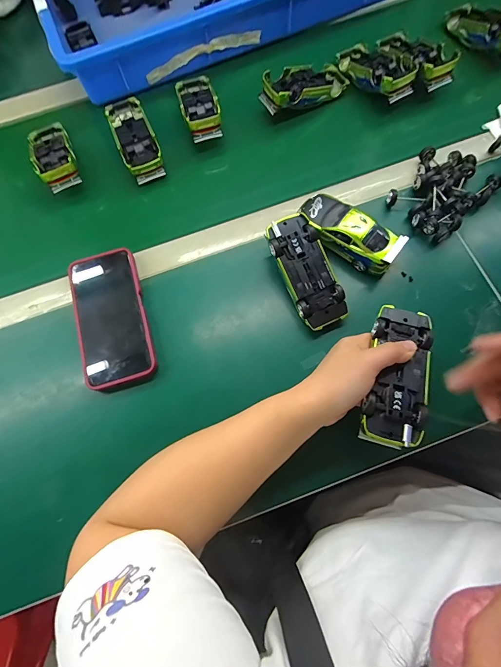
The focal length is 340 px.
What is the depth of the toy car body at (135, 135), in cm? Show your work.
Opposite edges: (120, 101), (152, 181)
Physical span ≈ 12.3 cm
Span in pixels = √((152 − 120)² + (181 − 101)²) = 86 px
Distance from the camera = focal length × physical span ÷ span in pixels = 340 × 12.3 ÷ 86 = 48.6 cm
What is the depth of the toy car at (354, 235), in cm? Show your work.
Opposite edges: (300, 207), (394, 260)
Physical span ≈ 13.3 cm
Span in pixels = √((394 − 300)² + (260 − 207)²) = 108 px
Distance from the camera = focal length × physical span ÷ span in pixels = 340 × 13.3 ÷ 108 = 41.9 cm
